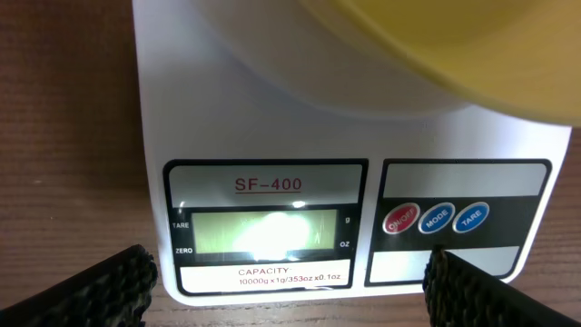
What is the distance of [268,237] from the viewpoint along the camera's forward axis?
0.352ft

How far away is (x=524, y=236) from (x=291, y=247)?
0.320 ft

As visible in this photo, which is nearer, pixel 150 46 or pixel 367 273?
pixel 150 46

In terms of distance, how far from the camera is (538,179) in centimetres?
11.3

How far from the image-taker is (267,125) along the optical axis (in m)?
0.094

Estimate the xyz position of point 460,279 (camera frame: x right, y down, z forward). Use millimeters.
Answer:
(47, 33, 83)

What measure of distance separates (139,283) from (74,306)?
28 mm

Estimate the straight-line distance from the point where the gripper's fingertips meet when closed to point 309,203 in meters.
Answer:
0.023

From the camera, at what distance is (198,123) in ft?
0.301

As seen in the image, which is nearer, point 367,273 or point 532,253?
point 367,273

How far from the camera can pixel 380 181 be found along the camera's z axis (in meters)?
0.105

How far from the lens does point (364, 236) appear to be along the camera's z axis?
113 mm

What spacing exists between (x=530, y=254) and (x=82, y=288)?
187 millimetres

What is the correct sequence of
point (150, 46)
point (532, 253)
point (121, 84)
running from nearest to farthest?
point (150, 46) < point (121, 84) < point (532, 253)

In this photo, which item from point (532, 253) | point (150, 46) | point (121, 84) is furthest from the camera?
point (532, 253)

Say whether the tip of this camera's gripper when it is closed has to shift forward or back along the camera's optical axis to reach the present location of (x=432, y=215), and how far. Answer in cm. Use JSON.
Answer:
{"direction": "forward", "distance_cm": 1.8}

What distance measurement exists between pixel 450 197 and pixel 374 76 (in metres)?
0.057

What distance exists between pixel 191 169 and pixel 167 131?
0.046 feet

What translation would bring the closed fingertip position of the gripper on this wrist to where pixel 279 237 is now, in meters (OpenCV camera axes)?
(-0.004, -0.007, 0.013)

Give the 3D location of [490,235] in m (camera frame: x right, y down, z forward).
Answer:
(0.081, 0.029, 0.119)

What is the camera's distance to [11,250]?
0.115 metres

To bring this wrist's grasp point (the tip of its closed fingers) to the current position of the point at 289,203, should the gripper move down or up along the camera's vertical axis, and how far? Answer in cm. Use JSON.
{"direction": "up", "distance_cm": 2.0}

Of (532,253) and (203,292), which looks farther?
(532,253)

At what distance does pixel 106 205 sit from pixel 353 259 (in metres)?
0.100

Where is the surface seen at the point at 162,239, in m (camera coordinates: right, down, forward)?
(-0.046, 0.026, 0.103)

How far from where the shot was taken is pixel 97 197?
0.377ft

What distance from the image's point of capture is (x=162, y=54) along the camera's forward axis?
86mm
